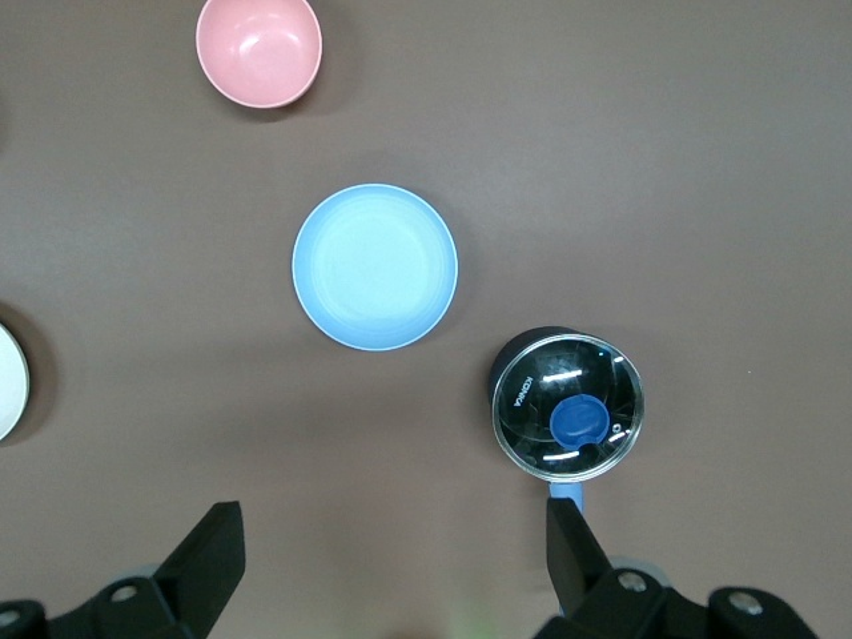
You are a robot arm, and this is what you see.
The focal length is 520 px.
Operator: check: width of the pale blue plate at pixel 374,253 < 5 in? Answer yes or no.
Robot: no
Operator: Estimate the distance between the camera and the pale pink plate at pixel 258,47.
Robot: 23.3 in, roughly.
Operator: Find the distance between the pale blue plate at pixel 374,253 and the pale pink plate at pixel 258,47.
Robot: roughly 10.7 in
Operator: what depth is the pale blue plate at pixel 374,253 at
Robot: Maybe 25.1 in.
